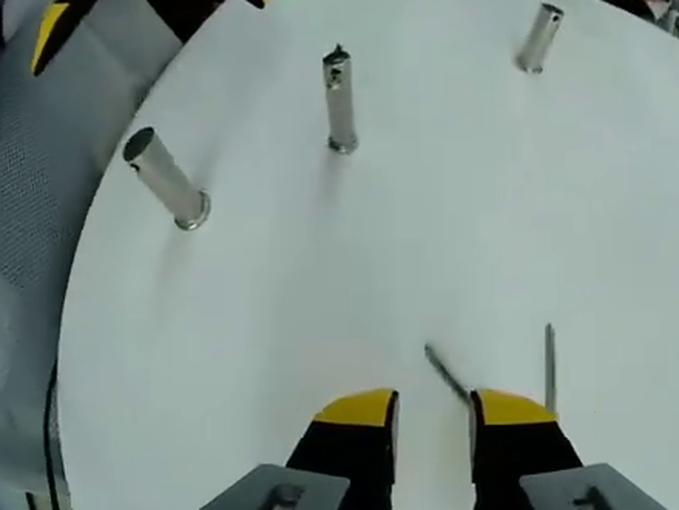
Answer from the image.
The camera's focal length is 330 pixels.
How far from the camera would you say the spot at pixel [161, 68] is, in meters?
Approximately 0.271 m.
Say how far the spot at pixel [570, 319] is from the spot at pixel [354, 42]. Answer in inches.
Approximately 10.4 in.
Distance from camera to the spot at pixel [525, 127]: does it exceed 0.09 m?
Yep.
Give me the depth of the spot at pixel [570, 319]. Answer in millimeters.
Approximately 134 mm.
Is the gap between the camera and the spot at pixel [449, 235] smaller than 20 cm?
Yep.
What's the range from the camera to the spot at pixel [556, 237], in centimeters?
Approximately 15.2 cm.
